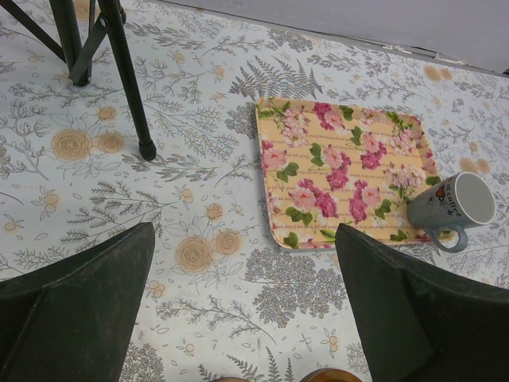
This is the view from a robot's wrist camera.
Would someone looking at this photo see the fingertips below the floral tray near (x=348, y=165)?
Yes.
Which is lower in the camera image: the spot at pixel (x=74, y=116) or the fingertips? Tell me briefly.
In the camera image, the fingertips appear lower than the spot at pixel (x=74, y=116).
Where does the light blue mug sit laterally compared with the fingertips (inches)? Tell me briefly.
Maybe 9.9 inches right.
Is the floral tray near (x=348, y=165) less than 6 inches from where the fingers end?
no
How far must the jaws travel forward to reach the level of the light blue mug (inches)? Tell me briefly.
Approximately 5.7 inches.
